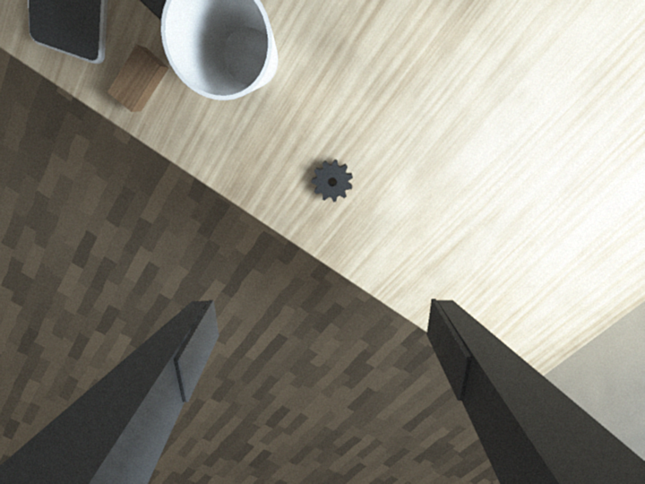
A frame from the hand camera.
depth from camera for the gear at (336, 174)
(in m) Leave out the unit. 0.363
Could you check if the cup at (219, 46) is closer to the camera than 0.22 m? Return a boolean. False
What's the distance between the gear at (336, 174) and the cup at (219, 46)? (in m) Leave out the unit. 0.169
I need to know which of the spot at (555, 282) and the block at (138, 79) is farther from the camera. spot at (555, 282)
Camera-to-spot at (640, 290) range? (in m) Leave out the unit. 0.422
